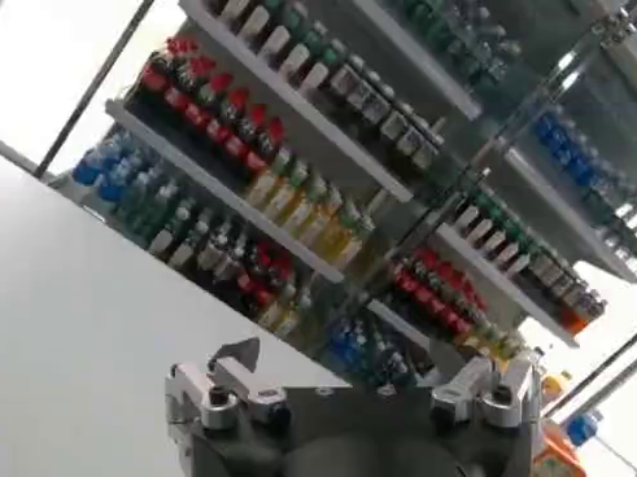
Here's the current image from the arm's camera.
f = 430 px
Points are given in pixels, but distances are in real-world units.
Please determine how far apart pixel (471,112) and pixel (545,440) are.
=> Looks like 0.98 m.
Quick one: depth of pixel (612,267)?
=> About 1.70 m from the camera.
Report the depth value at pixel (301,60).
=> Roughly 1.26 m.
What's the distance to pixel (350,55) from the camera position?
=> Approximately 1.30 m.
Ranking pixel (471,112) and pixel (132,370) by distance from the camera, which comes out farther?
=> Pixel (471,112) is further away.
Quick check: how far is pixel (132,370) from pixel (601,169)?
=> ~1.69 m
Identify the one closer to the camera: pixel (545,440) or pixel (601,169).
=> Pixel (545,440), by the look of it.
